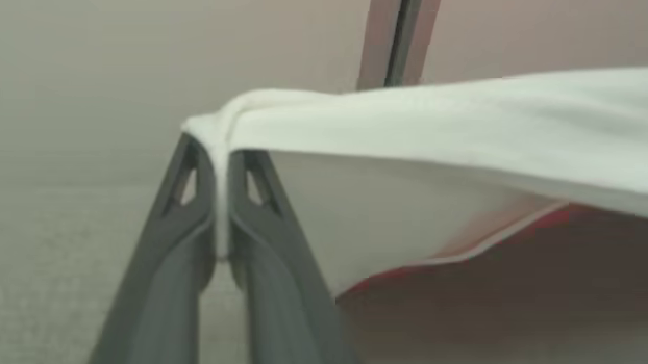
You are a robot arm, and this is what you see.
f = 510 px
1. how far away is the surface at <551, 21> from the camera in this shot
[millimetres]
Roughly 488 millimetres.
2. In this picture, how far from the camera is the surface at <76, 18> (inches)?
Maybe 16.2 inches.
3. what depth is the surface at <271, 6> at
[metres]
About 0.434 metres from the camera.
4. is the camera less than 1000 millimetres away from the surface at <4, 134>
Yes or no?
Yes
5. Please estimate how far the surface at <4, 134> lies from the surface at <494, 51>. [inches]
They're about 19.1 inches apart.
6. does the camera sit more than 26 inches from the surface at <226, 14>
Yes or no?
No
